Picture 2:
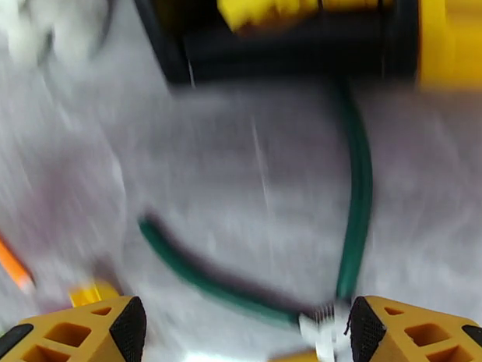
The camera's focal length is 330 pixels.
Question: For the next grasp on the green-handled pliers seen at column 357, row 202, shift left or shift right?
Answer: right

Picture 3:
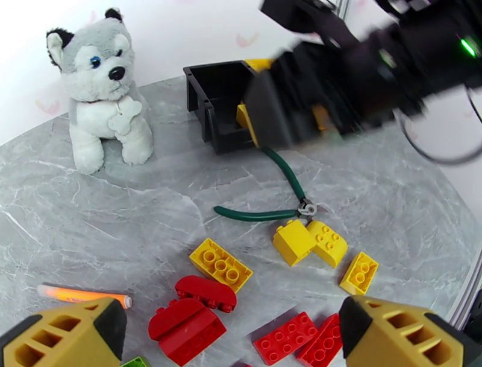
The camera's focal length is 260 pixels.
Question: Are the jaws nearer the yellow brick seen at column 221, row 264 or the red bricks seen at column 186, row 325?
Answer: red bricks

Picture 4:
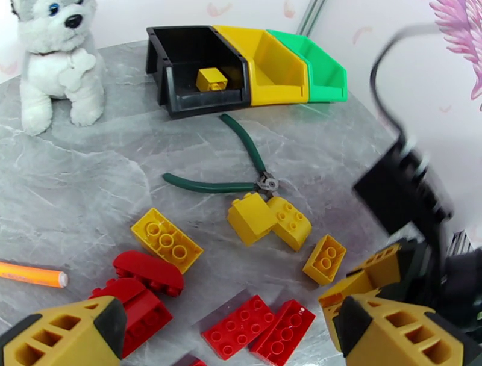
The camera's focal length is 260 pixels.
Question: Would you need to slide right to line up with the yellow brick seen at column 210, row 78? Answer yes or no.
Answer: No

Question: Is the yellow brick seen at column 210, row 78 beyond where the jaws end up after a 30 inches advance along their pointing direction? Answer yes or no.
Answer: No

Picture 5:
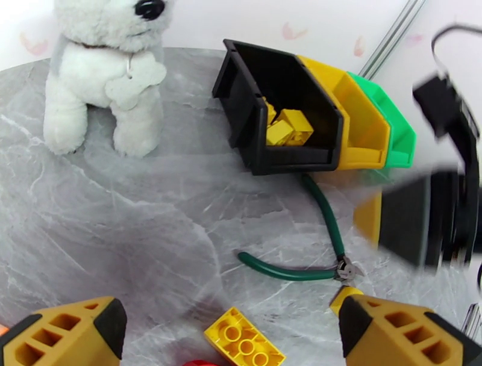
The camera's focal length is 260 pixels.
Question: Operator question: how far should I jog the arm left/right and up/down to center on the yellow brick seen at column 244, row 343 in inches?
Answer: right by 0.2, then down by 3.9

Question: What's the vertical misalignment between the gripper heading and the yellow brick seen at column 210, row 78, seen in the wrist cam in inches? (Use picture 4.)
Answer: up by 2.7

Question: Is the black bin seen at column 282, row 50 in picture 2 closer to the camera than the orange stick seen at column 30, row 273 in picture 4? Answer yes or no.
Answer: Yes

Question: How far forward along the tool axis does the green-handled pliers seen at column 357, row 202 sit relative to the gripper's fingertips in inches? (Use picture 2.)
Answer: 2.5

